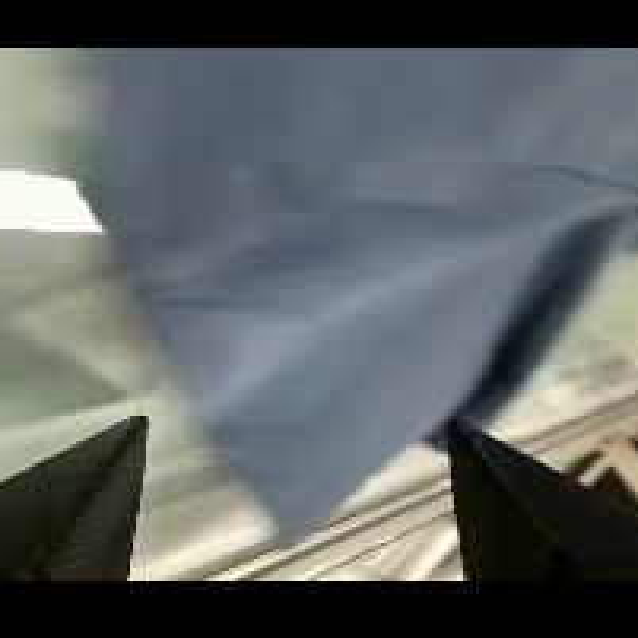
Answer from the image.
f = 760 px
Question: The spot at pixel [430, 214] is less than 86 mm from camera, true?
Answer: Nope.

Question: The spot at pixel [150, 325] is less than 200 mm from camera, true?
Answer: Yep.

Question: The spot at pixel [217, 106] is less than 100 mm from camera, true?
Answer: Nope.

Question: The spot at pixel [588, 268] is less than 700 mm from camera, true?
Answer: Yep.

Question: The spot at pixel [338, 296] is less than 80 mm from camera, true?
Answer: Nope.

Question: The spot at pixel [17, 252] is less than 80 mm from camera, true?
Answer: Nope.

